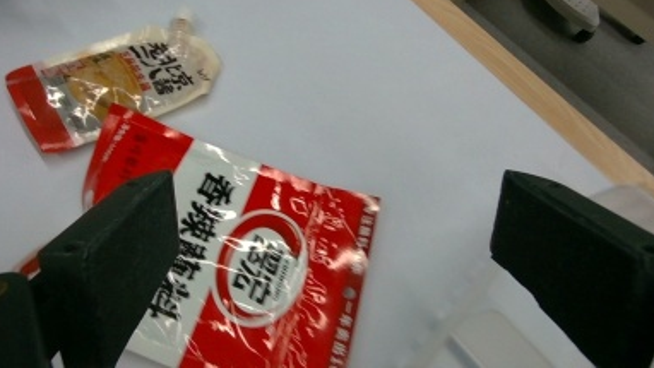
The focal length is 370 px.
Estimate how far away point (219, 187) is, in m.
0.29
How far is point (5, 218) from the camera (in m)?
0.25
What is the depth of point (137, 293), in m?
0.07
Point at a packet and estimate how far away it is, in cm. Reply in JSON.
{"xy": [148, 71], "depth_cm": 31.5}
